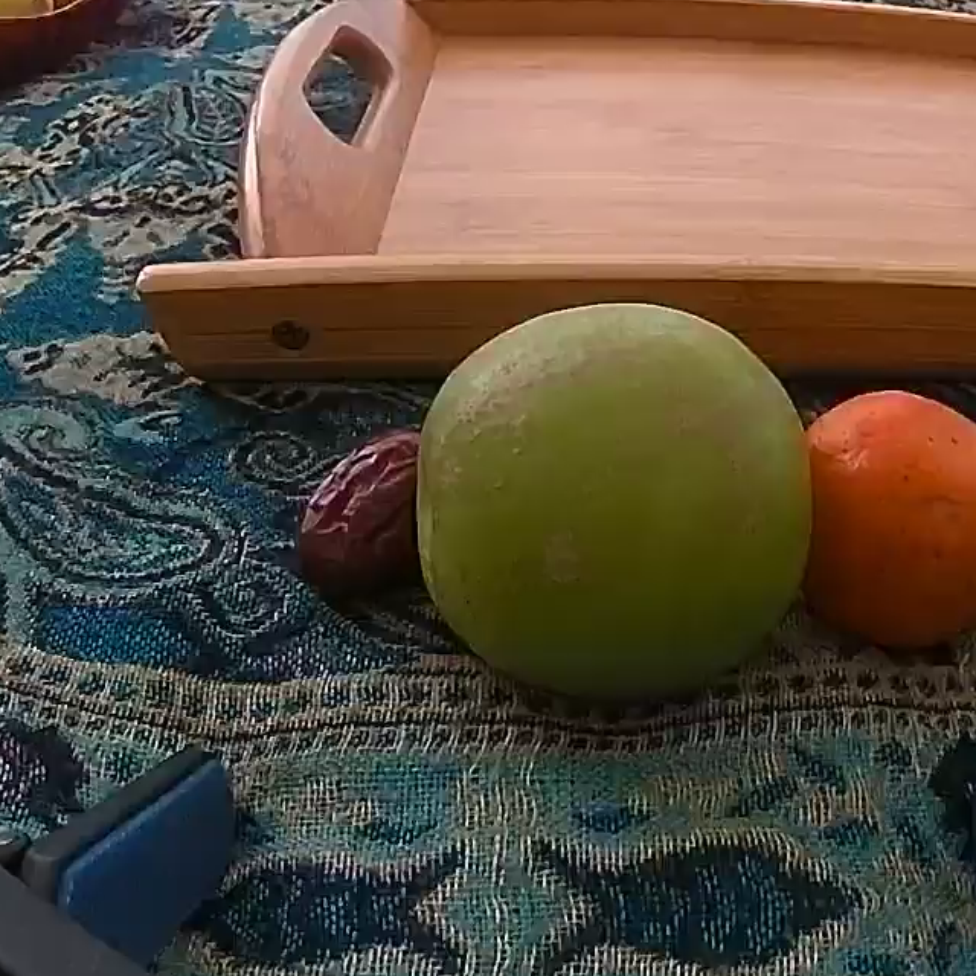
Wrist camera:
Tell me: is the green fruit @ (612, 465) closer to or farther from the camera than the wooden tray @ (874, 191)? Closer
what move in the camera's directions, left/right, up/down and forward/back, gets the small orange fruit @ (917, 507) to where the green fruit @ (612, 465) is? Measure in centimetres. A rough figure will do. Left: 4 cm, then up: 1 cm, then back: 2 cm
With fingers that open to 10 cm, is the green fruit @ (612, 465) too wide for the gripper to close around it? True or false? False
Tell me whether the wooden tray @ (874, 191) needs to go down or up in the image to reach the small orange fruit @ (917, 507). Down
